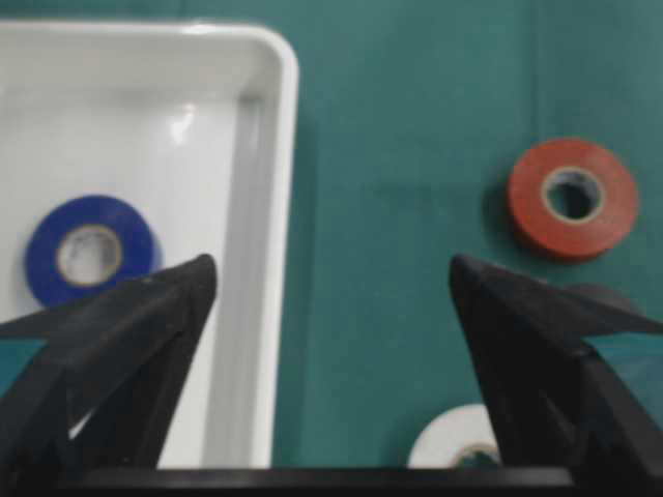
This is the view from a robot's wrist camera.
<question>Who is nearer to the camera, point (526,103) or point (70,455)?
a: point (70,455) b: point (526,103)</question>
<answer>a</answer>
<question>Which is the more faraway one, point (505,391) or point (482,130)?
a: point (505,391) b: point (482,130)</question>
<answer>b</answer>
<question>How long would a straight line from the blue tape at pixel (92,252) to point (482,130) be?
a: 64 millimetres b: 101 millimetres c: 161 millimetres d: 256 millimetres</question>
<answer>d</answer>
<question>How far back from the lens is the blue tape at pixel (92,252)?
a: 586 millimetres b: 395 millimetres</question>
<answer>b</answer>
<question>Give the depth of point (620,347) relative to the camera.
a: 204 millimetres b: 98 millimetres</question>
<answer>b</answer>
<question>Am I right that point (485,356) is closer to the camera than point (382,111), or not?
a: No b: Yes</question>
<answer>b</answer>
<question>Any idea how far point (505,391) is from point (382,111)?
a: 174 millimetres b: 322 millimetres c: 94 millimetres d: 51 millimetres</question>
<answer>b</answer>
